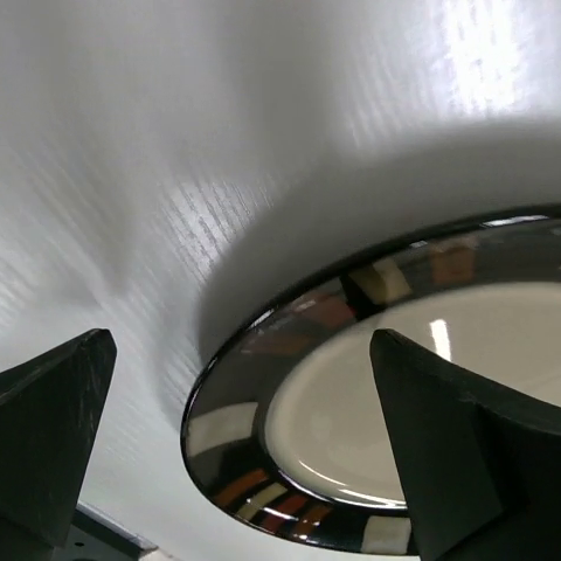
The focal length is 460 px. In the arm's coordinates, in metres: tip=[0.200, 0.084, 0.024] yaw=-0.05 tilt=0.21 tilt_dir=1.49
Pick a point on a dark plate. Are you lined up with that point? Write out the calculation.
Dark plate: at (524, 244)
Where the gripper would land: (240, 336)
Offset right in the image ≈ 0.078 m
Offset up in the image ≈ 0.039 m
Image right, in the arm's axes = (cos(yaw), sin(yaw)) = (cos(-0.05), sin(-0.05)) = (0.999, -0.050)
Image up, in the arm's axes = (-sin(yaw), cos(yaw)) = (0.050, 0.999)
Move = offset right × image right + offset up × image up = 0.078 × (0.999, -0.050) + 0.039 × (0.050, 0.999) = (0.080, 0.035) m
New position = tip + move = (0.200, 0.084) + (0.080, 0.035) = (0.280, 0.119) m
Length of the move = √(0.080² + 0.035²) = 0.087 m
Lined up (within 0.02 m)? 0.087 ≥ 0.02, so no
